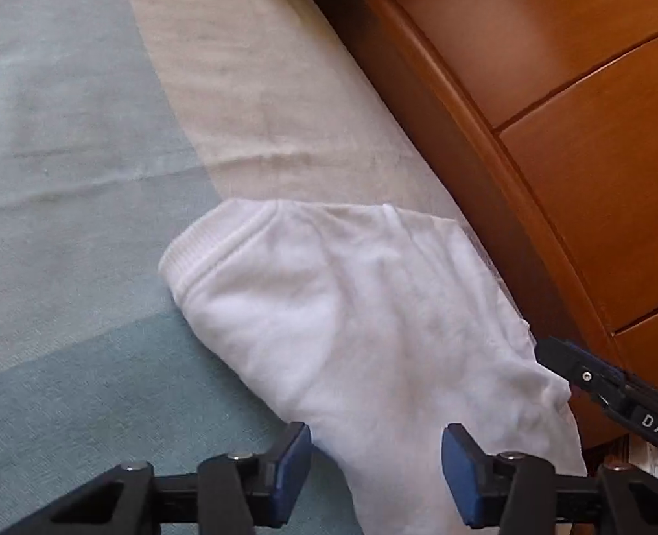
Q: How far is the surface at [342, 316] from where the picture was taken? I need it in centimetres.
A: About 19.9 cm
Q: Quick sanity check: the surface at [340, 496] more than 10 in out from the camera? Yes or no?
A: No
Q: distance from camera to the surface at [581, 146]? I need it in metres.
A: About 0.455 m
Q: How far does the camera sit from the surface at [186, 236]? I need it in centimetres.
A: About 20.2 cm
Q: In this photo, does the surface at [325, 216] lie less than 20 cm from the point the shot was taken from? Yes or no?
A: No
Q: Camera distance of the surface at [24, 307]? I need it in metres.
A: About 0.147 m
